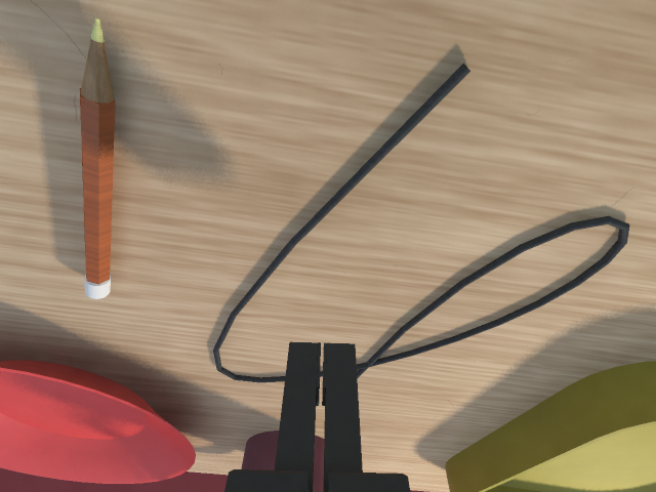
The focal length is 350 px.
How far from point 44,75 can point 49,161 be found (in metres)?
0.03

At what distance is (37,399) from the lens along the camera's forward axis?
229 mm

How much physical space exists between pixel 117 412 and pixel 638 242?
30.5 centimetres

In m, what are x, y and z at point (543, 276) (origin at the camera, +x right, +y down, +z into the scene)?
(0.091, 0.013, 0.147)

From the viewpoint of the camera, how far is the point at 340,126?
0.352ft

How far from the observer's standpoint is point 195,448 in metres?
0.29

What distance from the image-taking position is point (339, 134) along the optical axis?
10.9cm

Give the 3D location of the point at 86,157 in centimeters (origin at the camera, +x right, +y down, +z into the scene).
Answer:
(-7.4, -2.7, 10.7)

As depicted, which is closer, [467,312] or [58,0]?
[58,0]

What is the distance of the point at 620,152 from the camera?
0.11 m

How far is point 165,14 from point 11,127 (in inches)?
2.59

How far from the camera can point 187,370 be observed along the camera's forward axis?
0.679 feet

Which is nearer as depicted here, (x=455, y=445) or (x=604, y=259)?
(x=604, y=259)

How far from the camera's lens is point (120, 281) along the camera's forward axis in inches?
6.18

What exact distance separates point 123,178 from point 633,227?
0.18 metres

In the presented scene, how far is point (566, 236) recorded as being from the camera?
13.3 cm

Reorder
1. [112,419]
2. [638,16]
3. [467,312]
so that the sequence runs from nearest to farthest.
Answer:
[638,16] → [467,312] → [112,419]
